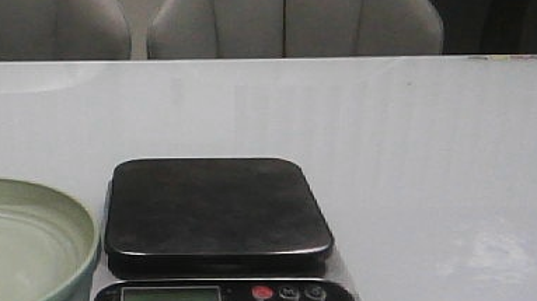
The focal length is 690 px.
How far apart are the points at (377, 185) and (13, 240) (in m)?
0.301
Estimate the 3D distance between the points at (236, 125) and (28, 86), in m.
0.283
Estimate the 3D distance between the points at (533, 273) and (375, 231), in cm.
10.5
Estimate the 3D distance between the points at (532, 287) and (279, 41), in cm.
85.6
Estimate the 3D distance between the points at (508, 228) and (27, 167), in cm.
39.5
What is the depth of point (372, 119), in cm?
72.6
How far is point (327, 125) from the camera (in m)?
0.713
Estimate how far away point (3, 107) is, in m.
0.782
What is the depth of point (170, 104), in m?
0.786
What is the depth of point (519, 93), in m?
0.816
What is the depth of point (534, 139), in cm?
67.3
